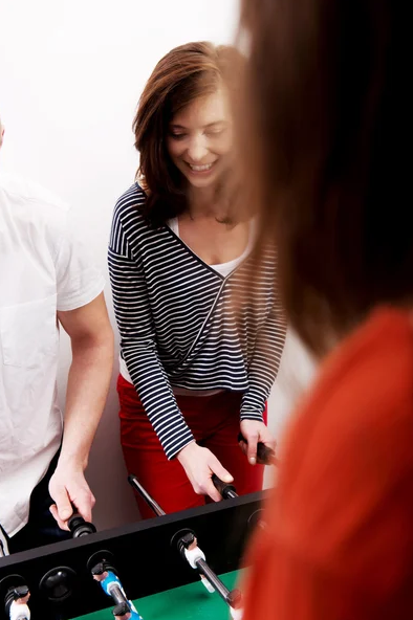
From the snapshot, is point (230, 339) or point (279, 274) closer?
point (279, 274)

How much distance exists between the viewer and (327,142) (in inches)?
14.6

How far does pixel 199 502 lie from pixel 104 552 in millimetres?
774

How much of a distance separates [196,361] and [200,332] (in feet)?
0.30

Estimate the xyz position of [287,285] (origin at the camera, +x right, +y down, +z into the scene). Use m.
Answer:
(0.06, -0.02, 0.46)

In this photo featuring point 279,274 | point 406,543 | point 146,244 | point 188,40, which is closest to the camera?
point 406,543

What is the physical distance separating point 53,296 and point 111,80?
0.74 m

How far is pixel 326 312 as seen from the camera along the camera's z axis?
1.48 feet

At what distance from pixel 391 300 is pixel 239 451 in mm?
1467

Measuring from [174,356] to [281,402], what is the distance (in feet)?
1.96

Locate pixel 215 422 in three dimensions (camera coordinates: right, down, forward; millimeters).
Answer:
(26, 335, 1770)

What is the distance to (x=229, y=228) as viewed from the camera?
1.64 m

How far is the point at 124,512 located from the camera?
220 cm

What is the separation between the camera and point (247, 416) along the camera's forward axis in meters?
1.66

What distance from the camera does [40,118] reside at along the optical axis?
1.73 m

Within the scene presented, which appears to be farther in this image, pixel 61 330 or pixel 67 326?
pixel 61 330

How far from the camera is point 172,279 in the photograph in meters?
1.60

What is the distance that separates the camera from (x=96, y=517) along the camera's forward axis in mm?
2163

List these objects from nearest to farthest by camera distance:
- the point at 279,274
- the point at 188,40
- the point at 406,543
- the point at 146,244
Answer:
the point at 406,543
the point at 279,274
the point at 146,244
the point at 188,40

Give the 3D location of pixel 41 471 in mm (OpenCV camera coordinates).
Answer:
(-418, 410, 1509)

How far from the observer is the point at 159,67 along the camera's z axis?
55.6 inches

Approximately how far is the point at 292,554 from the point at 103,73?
1729mm

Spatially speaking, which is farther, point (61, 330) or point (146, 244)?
point (61, 330)
